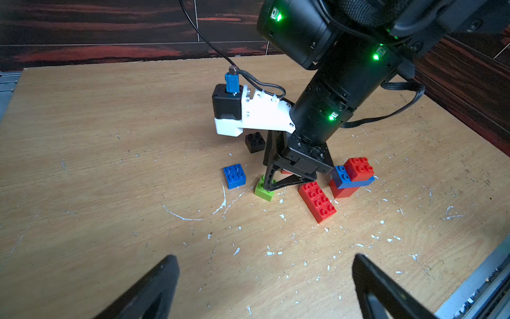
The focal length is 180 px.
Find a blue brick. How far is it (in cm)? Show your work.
Position in the image: (234, 173)
Opposite edges: (232, 165), (237, 186)
Apparent size = √((237 - 232)² + (186 - 165)²) = 22 px
True size ≈ 3.5 cm
Distance = focal length · true size / apparent size = 180 · 3.5 / 22 = 28.6 cm
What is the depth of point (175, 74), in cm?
46.9
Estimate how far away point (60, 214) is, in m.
0.250
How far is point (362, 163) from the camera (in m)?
0.288
